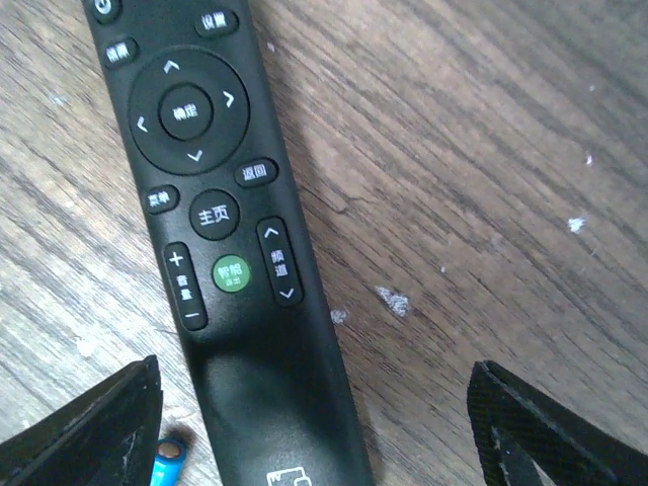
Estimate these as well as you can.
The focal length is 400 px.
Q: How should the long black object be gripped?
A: By its sides, avoiding the buttons
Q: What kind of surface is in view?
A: It is a brown wood-grain surface with some pale scuffs.
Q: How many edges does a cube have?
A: Twelve edges
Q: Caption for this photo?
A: Black remote between gripper fingers
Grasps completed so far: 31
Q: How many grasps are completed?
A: So far, 31 grasps have been completed.
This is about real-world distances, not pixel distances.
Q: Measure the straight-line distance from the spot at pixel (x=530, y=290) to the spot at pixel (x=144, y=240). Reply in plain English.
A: Roughly 108 mm.
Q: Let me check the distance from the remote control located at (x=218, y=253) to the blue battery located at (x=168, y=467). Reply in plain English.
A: Around 64 mm.
